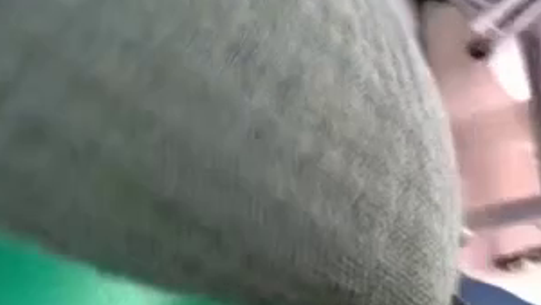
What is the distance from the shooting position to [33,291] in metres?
0.198

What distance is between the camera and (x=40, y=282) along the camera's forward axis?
20.1cm

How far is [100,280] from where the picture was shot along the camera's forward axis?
217 mm

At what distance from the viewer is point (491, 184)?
8.883ft

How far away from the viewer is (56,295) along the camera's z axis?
0.204m
